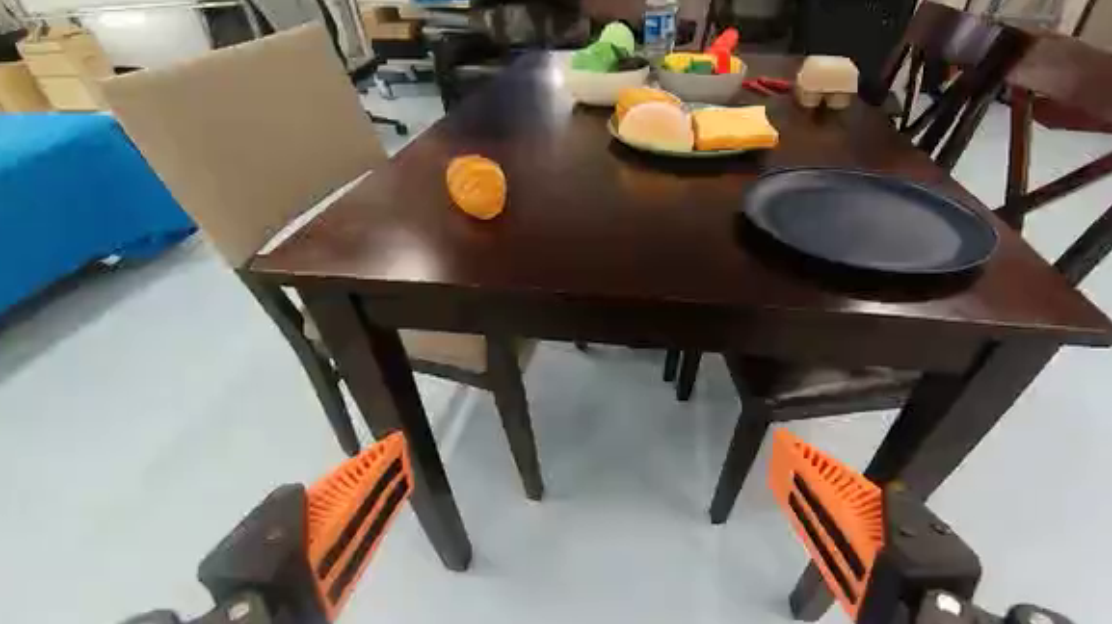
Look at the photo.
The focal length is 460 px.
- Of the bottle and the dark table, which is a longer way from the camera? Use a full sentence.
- Out of the bottle and the dark table, the one further from the camera is the bottle.
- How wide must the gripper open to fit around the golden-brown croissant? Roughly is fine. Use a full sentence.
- Measured across, the golden-brown croissant comes to 7 centimetres.
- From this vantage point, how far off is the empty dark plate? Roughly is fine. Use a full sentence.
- Along the camera's viewing axis, the empty dark plate is 51 centimetres out.
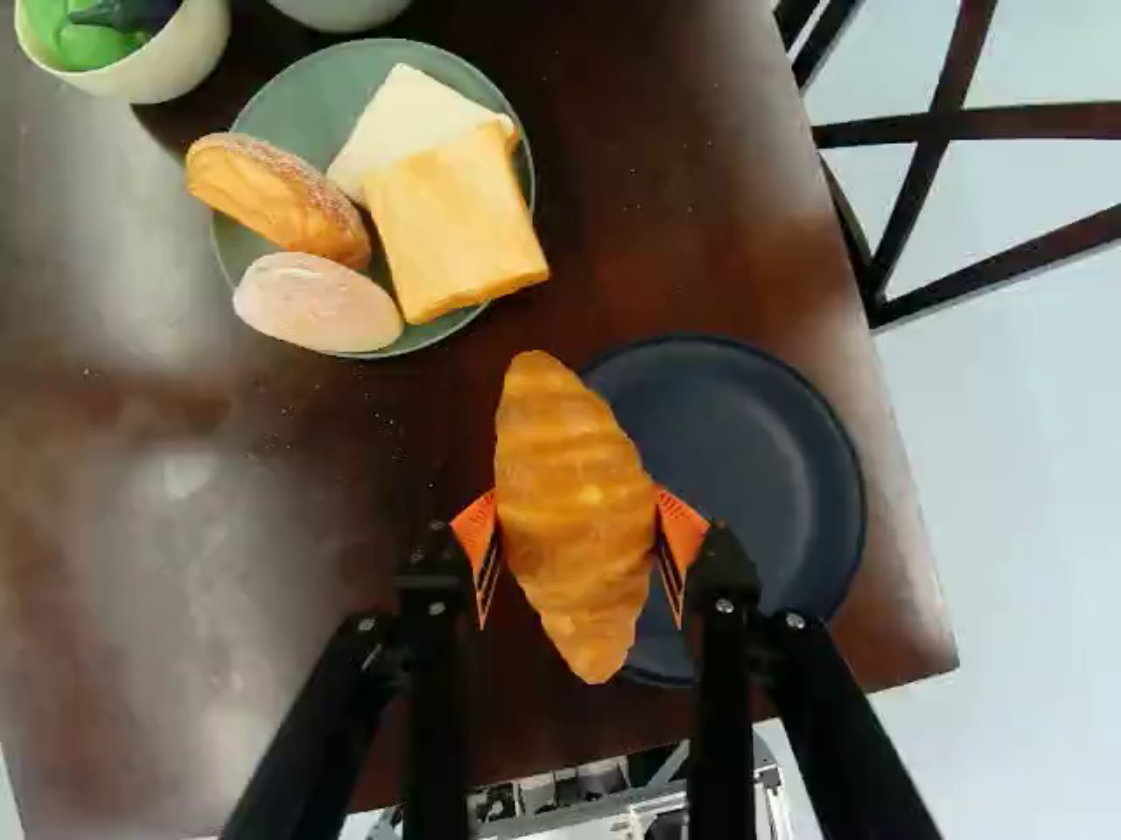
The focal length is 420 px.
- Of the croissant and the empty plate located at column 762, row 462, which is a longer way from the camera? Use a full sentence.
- Out of the croissant and the empty plate located at column 762, row 462, the one further from the camera is the empty plate.
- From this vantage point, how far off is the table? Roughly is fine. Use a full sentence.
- Along the camera's viewing axis, the table is 33 centimetres out.
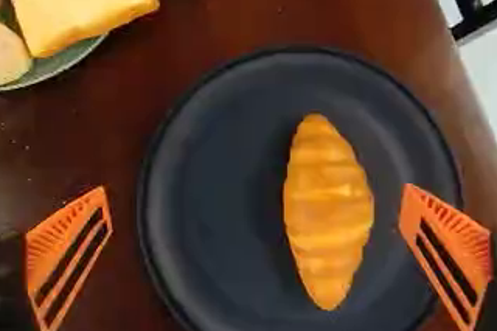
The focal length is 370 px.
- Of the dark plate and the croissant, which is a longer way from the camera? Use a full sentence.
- Out of the dark plate and the croissant, the one further from the camera is the dark plate.
